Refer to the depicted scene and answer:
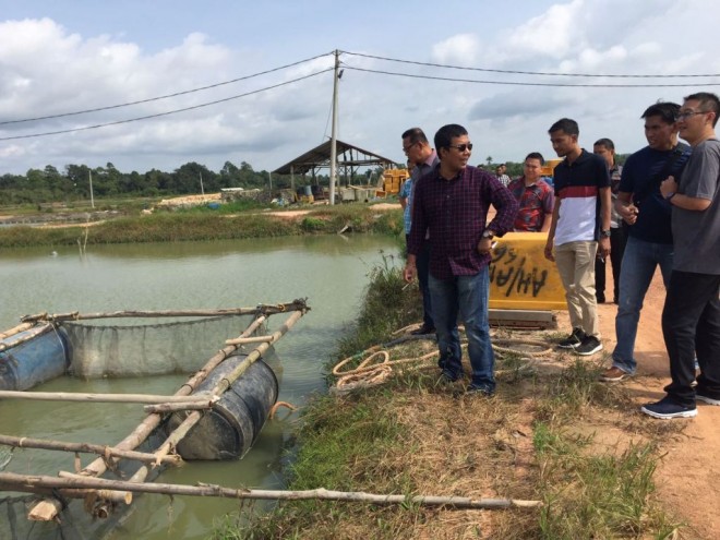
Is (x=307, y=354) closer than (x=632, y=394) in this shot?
No

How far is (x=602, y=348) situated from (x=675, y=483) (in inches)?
71.4

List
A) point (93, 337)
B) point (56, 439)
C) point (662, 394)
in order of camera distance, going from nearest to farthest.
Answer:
point (662, 394), point (56, 439), point (93, 337)

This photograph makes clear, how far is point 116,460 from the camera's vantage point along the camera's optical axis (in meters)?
2.96

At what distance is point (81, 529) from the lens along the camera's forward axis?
2.85 metres

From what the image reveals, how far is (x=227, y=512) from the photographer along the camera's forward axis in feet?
11.3

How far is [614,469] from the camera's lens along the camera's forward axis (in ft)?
8.10

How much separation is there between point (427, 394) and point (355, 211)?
58.2ft

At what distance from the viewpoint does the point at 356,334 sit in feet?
20.9

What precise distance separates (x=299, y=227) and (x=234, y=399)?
55.7 feet

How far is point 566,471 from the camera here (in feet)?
8.38

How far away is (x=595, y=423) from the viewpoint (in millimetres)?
3064

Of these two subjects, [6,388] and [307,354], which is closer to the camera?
[6,388]

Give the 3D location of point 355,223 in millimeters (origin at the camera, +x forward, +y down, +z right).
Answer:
(20406, -1847, -193)

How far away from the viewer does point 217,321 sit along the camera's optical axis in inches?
225

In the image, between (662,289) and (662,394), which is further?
(662,289)

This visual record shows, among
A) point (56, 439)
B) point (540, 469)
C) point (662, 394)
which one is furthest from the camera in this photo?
point (56, 439)

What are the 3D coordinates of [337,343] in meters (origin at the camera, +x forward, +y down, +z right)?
(6.55, 0.92, -0.28)

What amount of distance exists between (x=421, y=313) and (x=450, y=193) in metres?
3.07

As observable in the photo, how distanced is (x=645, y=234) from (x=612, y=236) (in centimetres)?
285

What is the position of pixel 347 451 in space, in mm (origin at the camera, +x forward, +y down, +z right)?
(3154, 1102, -76)

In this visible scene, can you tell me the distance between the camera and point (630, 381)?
355 centimetres

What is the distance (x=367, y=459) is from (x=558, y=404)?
1246 millimetres
